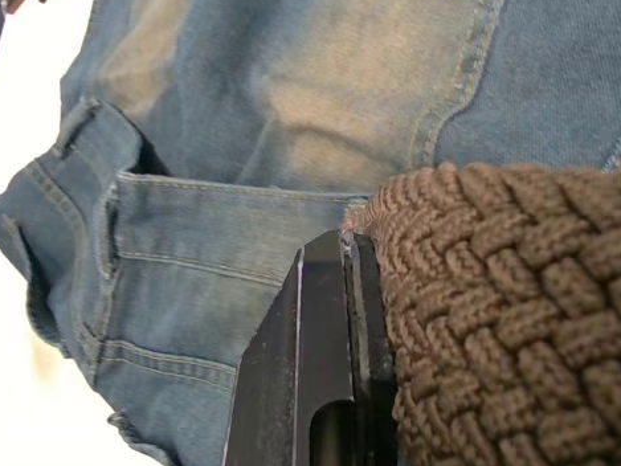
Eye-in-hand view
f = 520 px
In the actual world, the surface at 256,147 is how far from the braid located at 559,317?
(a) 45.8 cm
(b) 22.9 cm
b
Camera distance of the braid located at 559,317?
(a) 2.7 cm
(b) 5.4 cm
b
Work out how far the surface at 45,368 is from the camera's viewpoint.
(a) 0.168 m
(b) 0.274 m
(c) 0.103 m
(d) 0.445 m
d
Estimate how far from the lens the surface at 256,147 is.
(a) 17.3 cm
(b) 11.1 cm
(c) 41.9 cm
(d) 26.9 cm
d
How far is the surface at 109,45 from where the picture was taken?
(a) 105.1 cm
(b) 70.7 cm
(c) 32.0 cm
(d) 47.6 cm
d
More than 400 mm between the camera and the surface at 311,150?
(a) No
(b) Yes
a
